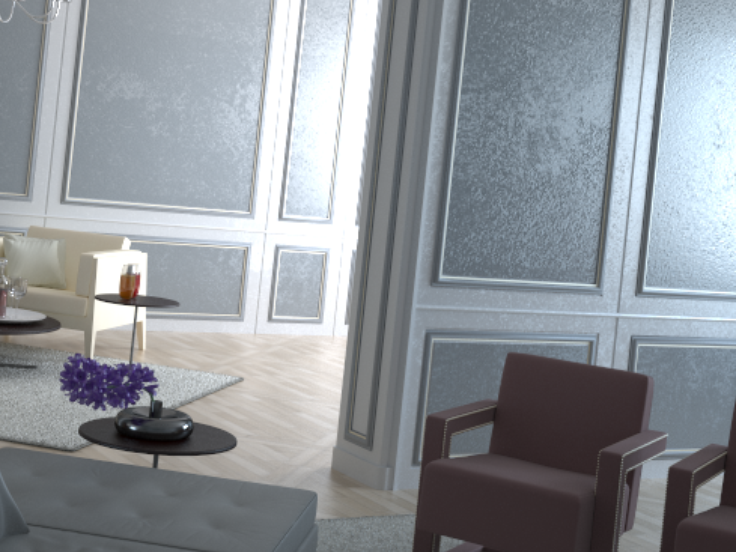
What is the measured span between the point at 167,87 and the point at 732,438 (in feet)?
16.8

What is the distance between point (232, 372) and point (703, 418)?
252cm

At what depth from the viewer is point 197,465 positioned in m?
4.93

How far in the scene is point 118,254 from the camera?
7.09 meters

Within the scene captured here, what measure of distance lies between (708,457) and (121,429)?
5.10ft

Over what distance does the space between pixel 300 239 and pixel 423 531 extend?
5.03 meters

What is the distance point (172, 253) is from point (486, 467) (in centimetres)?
485

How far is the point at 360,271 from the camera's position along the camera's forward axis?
503 cm

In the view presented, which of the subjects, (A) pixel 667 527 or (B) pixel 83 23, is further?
(B) pixel 83 23

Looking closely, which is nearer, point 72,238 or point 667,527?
point 667,527

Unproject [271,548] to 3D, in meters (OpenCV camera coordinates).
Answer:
(-0.19, 0.54, 2.72)

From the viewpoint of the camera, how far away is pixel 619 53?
521cm

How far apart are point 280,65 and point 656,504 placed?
436 centimetres

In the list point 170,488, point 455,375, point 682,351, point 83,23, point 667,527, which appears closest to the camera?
point 170,488

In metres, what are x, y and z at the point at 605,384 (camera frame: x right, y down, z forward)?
(0.70, 0.31, 3.98)

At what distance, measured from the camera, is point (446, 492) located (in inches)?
144

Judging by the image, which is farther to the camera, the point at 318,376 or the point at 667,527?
the point at 318,376

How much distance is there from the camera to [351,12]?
8.72m

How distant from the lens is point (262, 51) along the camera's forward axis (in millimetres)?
8423

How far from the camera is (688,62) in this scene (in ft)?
17.7

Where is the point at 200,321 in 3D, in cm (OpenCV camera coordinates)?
(-105, 28, 844)

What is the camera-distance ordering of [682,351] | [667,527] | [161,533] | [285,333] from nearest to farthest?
[161,533] < [667,527] < [682,351] < [285,333]

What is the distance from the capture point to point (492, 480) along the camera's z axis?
3.61 meters
